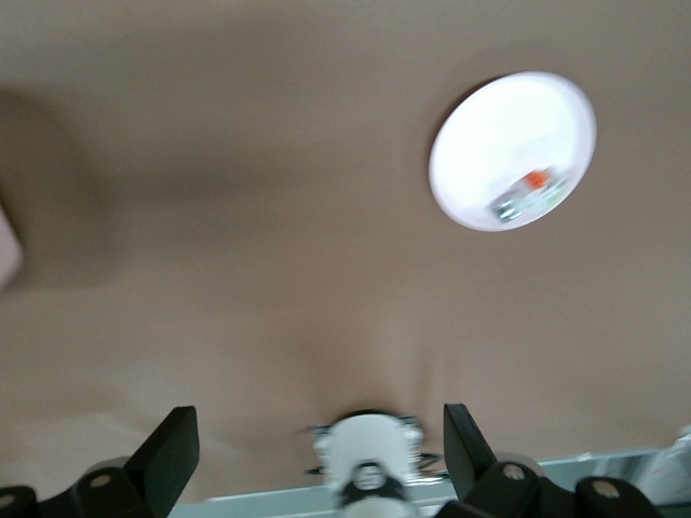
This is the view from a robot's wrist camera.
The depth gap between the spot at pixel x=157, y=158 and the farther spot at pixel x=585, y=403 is 289mm.
